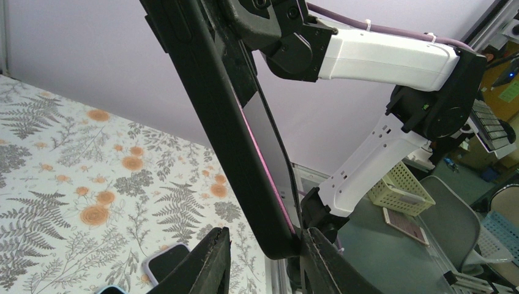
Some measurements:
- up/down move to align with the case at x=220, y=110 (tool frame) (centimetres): up by 4.6
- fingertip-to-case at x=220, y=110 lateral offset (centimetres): left by 1.5
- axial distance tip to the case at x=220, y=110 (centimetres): 1.0
